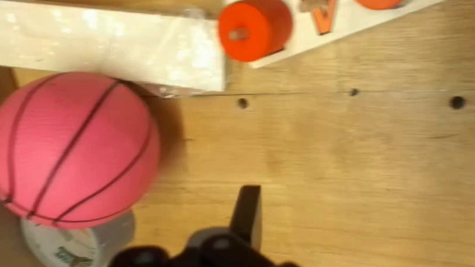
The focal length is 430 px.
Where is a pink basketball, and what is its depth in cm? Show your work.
Position in the image: (72, 137)
Edges: (71, 72), (71, 228)
Size in pixels = 228 - 72 = 156 px
Physical size ≈ 11.1 cm
Distance from the camera = focal length * physical size / size in pixels = 430 * 11.1 / 156 = 30.6 cm
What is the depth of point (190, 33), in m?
0.307
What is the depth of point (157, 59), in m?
0.317
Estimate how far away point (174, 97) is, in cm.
35.8
